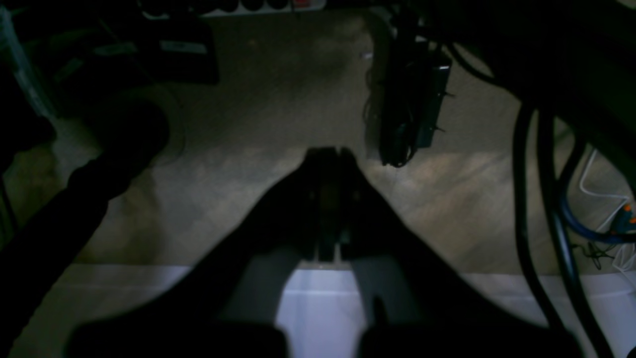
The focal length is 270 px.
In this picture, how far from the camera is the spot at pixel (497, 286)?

101.0 cm

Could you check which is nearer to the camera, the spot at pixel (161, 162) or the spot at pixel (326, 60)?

the spot at pixel (326, 60)

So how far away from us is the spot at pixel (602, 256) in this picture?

100.9 cm

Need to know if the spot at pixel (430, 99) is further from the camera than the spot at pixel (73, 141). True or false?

false

